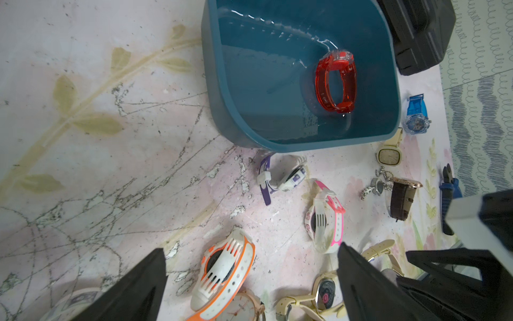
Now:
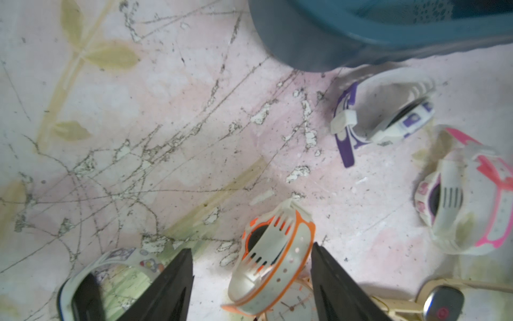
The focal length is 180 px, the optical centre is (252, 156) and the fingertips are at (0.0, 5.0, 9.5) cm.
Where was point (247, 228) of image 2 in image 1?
[206, 254]
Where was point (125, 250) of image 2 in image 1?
[87, 294]
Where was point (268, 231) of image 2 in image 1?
[222, 255]
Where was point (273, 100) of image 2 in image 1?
[221, 162]
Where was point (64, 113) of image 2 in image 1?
[38, 167]
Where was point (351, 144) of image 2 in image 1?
[268, 191]
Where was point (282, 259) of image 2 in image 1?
[233, 274]
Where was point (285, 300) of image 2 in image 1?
[229, 309]
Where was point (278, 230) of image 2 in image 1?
[229, 253]
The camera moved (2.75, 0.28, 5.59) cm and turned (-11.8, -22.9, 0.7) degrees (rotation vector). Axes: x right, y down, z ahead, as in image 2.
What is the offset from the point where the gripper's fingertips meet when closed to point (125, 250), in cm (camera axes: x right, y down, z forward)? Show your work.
Match in image 1: (87, 294)
Lens distortion: small
Corrected for the turn = (87, 294) rotated by (11.8, 22.9, -0.7) degrees = (198, 223)
Disparity in x = 198 - 125 = 73 px
Pixels from centre = 198 - 252 = -54 px
Depth = (focal length * move right - pixels from centre * move ahead) / disparity = (180 * 2.75 - (-54) * 5.59) / 73 = (495 - (-301.86)) / 73 = 796.86 / 73 = 10.9 cm
Right of the camera: about -7.7 cm
Down from the camera: about 5.3 cm
Offset = (right, down, depth) - fingertips = (-7.7, 5.3, 10.9) - (0.0, 5.0, 9.5) = (-7.7, 0.3, 1.4) cm
Between the fingers? no
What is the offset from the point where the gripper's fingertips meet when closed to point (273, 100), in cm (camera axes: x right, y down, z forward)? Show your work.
Match in image 1: (221, 162)
Lens distortion: small, but non-square pixels can throw off triangulation
Estimated depth: about 11.8 cm
Right of the camera: about 1.3 cm
Down from the camera: about -3.4 cm
Offset = (right, down, depth) - fingertips = (1.3, -3.4, 11.8) - (0.0, 5.0, 9.5) = (1.3, -8.4, 2.3) cm
Between the fingers? no
